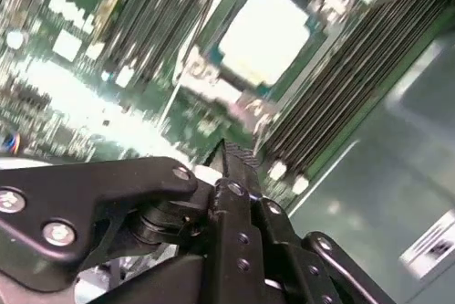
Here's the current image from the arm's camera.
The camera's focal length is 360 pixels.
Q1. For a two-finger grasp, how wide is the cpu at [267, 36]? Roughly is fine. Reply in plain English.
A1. In reality, the cpu at [267, 36] is 4 cm wide.

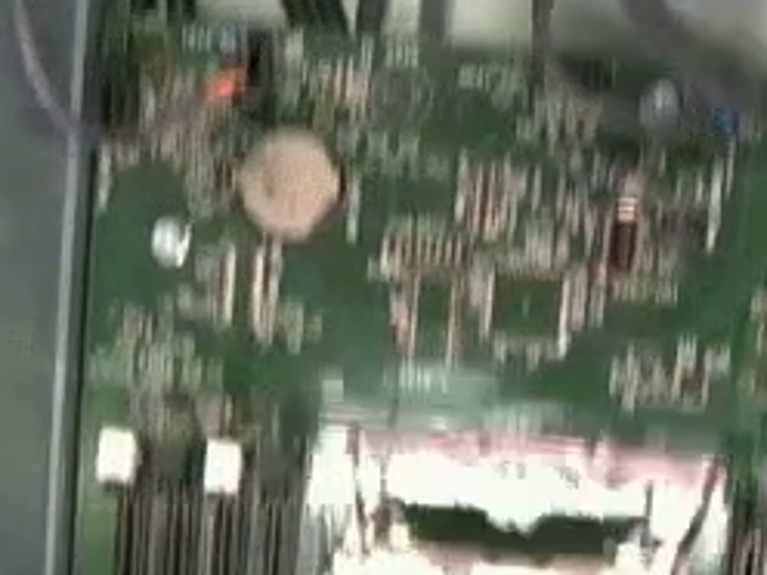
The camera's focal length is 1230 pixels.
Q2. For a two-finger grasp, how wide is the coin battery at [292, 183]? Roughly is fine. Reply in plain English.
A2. In reality, the coin battery at [292, 183] is 2 cm wide.

